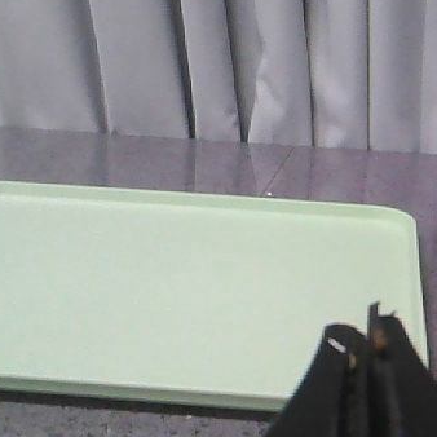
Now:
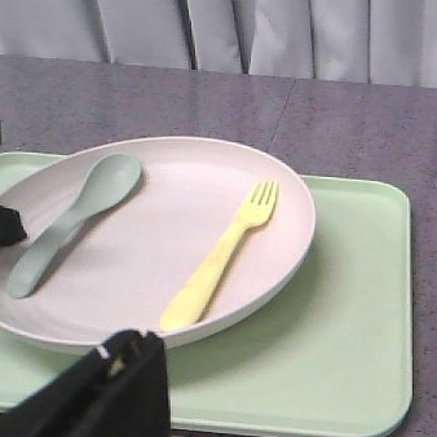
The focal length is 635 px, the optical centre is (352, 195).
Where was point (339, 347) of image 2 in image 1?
hidden
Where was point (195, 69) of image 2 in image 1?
[193, 138]
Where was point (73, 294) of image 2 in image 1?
[39, 288]
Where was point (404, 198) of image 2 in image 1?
[407, 219]
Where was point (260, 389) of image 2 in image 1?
[248, 370]
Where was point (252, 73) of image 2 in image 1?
[251, 141]
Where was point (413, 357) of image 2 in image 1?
[427, 347]
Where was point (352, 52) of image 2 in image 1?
[351, 118]
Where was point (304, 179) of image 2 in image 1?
[302, 206]
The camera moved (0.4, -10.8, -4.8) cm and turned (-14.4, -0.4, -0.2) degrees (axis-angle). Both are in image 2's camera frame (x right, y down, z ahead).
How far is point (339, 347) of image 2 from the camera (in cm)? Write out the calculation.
In image 1: hidden, so can't triangulate
Depth by eye ≈ 40.3 cm
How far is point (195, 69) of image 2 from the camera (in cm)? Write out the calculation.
In image 1: (193, 138)
Lens distortion: small
With the camera's turn undone = (193, 138) rotated by (14.4, 0.4, 0.2) degrees = (189, -31)
Shift in y = -31 − 69 = -100 px
Pixels from centre = -31 − 195 = -226 px
Depth = (focal length × move down − pixels from centre × move ahead) / shift = (635 × (-10.8) − (-226) × (-4.8)) / (-100) = (-6858 − 1084.8) / (-100) = -7942.8 / (-100) = 79.4 cm
